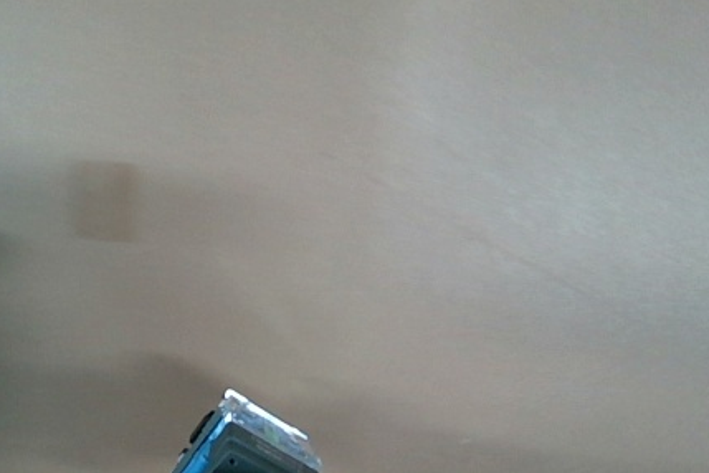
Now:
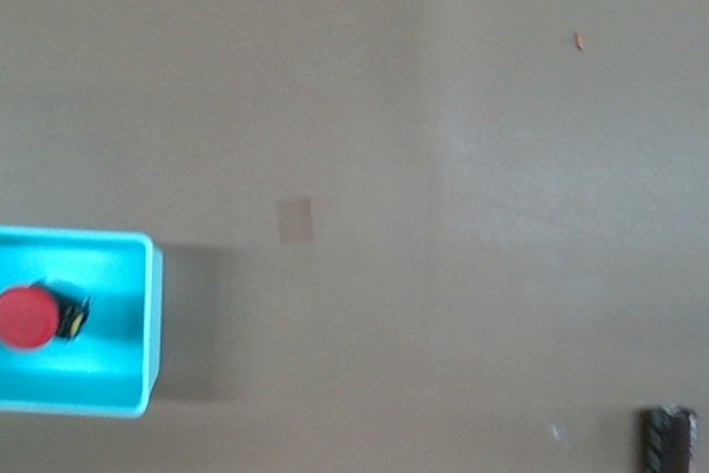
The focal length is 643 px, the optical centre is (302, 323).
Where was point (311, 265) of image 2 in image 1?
[126, 286]
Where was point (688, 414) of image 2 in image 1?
out of view
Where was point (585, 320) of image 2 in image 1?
[585, 452]
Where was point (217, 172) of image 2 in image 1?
out of view
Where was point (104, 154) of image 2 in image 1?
out of view
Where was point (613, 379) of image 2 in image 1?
out of view
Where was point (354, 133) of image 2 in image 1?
[236, 57]
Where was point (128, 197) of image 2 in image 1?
out of view
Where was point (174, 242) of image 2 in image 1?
out of view
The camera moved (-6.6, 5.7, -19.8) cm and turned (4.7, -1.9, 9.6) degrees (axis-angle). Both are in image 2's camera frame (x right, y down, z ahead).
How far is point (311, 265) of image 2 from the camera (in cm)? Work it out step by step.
In image 1: (126, 286)
Lens distortion: small
Without the rotation = (126, 286) rotated by (-4.7, 1.9, -9.6) degrees = (149, 366)
Parallax in x = 149 − 311 = -162 px
Pixels from centre = 149 − 302 = -153 px
Depth = (focal length × move right − pixels from centre × move ahead) ÷ parallax = (643 × (-6.6) − (-153) × (-19.8)) ÷ (-162) = (-4243.8 − 3029.4) ÷ (-162) = -7273.2 ÷ (-162) = 44.9 cm
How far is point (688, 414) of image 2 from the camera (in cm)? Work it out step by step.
In image 1: out of view, so can't triangulate
Depth by eye ≈ 45.2 cm
